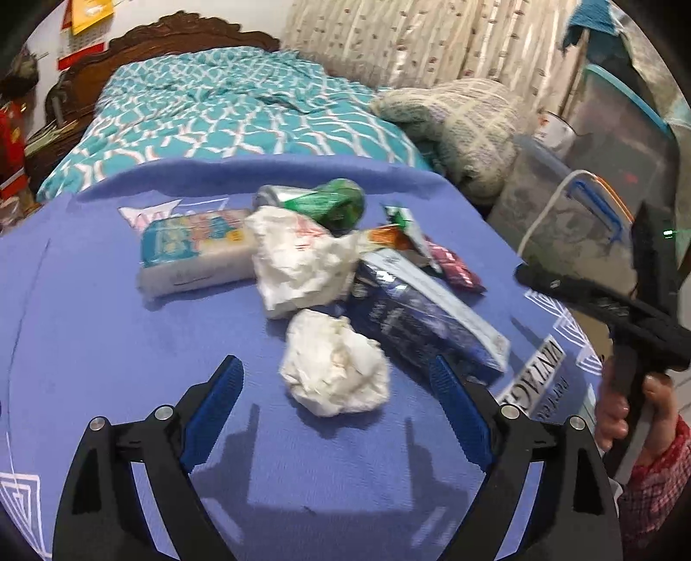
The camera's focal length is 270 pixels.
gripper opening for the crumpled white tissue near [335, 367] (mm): 59
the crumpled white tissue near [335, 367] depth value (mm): 129
